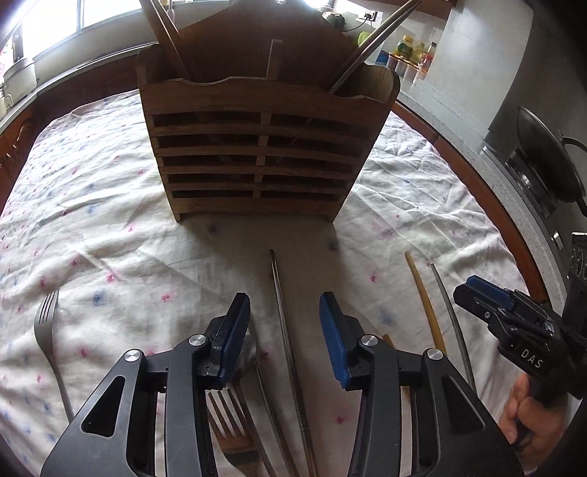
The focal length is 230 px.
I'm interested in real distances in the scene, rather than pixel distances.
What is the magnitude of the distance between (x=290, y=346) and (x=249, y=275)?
5.8 cm

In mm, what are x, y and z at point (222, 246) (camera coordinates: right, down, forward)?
(-46, 4, 169)

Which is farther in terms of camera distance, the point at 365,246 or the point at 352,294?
the point at 365,246

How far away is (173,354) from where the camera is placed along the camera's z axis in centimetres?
6.8

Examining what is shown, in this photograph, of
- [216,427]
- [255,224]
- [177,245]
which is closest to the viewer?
[216,427]

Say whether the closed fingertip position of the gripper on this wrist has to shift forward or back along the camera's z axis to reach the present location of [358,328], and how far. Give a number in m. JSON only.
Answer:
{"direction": "back", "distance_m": 0.040}

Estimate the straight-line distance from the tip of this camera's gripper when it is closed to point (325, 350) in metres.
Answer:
0.049

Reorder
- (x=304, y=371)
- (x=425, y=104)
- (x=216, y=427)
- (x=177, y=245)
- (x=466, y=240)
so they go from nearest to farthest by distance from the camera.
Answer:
1. (x=216, y=427)
2. (x=304, y=371)
3. (x=177, y=245)
4. (x=466, y=240)
5. (x=425, y=104)

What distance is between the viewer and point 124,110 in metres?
0.275

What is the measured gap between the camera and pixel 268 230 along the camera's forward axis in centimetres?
18.5

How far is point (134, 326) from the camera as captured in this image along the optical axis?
0.122m

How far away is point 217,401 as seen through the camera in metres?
0.107

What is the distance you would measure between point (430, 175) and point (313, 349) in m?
0.319

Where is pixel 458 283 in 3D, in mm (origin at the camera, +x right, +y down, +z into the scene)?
(191, 46, 188)

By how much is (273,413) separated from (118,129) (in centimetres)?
38.7

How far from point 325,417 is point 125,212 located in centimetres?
22.7

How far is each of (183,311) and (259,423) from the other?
89mm

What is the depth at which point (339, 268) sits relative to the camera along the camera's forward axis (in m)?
0.176

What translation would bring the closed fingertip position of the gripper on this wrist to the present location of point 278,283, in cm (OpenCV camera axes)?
(-0.3, -0.5, 2.8)

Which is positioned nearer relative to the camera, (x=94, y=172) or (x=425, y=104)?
(x=94, y=172)

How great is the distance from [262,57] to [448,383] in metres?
0.206

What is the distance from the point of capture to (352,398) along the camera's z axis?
0.394 feet

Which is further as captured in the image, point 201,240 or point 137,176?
point 137,176

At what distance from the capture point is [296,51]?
0.120m

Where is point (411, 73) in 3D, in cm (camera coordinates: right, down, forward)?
(55.6, -72.0, 65.7)

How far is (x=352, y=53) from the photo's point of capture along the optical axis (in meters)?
0.122

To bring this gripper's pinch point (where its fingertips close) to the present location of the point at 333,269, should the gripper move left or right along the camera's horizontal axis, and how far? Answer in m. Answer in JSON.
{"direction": "right", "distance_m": 0.040}
